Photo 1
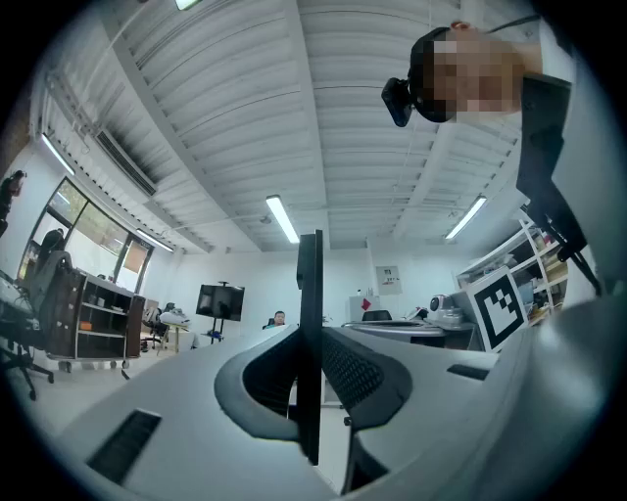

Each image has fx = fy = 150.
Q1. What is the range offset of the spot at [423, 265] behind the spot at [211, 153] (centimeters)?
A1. about 150 cm

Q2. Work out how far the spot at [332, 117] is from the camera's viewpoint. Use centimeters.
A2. about 129 cm

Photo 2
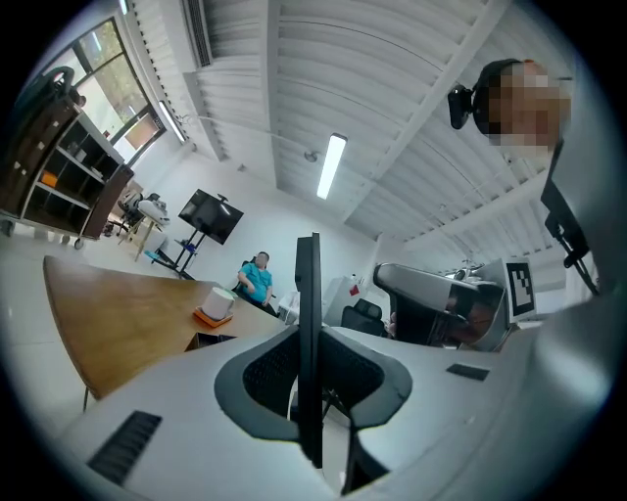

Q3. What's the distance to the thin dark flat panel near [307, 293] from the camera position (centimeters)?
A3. about 10 cm

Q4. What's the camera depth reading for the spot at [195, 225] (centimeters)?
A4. about 280 cm

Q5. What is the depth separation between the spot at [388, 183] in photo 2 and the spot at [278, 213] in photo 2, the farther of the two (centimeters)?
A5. about 135 cm

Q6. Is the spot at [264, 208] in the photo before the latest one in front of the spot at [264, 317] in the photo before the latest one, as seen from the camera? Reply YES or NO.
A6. YES

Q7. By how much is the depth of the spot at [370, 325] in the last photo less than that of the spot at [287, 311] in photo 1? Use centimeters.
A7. 116 cm

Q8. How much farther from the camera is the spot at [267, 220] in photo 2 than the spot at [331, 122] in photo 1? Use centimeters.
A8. 199 cm

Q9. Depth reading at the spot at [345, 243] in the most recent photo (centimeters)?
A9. about 355 cm

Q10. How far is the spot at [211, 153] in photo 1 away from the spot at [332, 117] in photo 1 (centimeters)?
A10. about 160 cm

